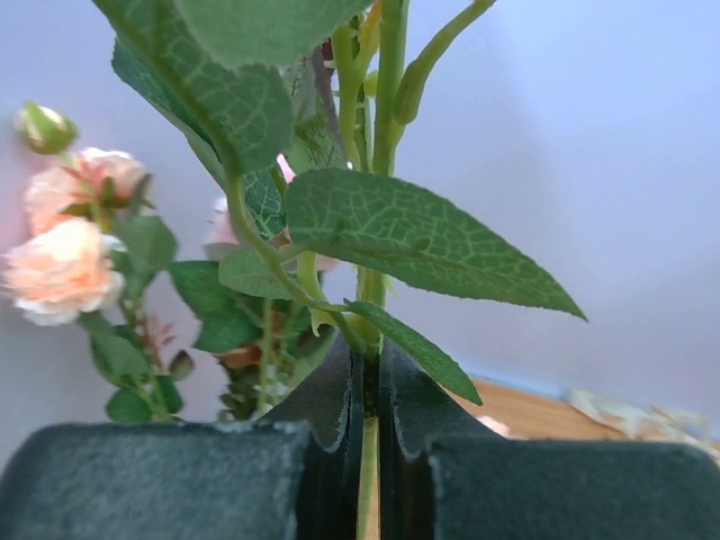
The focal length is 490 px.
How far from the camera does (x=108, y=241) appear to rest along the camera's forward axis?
31.1 cm

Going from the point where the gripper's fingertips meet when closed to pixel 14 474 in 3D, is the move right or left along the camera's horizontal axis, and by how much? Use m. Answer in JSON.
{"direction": "left", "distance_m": 0.026}

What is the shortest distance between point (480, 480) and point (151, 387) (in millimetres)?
359

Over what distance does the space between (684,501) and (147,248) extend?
1.082ft

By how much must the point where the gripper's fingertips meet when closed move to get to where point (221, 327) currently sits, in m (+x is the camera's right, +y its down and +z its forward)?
(-0.087, 0.016, 0.147)

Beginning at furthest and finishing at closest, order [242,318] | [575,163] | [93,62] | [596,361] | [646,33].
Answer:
[596,361] > [575,163] > [646,33] > [93,62] > [242,318]

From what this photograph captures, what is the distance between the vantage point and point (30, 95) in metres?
0.30

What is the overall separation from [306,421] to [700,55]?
0.70 meters

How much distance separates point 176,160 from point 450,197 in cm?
41.9

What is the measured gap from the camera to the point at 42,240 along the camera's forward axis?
29.3 cm

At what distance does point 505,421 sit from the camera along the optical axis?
0.74 m

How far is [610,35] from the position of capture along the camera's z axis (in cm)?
58.6

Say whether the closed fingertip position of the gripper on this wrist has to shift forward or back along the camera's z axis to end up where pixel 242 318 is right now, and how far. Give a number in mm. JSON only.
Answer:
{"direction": "forward", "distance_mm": 153}

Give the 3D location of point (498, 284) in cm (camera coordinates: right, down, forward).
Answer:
(2.4, 0.2, 8.4)

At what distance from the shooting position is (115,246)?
31.2cm

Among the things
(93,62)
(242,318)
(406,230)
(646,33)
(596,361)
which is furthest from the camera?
(596,361)

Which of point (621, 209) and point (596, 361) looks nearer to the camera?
point (621, 209)

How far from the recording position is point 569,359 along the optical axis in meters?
0.79

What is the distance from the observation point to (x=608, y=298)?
2.380 feet

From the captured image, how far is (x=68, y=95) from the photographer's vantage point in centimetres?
32.0

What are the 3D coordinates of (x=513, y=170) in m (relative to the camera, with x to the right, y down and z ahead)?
(0.220, -0.142, 0.689)

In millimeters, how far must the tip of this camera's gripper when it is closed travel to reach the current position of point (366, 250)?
66

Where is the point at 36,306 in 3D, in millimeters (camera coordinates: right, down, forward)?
(-186, 21, 283)

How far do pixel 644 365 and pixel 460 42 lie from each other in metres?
0.57

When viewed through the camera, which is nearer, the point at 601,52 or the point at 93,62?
the point at 93,62

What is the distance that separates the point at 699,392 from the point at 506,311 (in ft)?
1.07
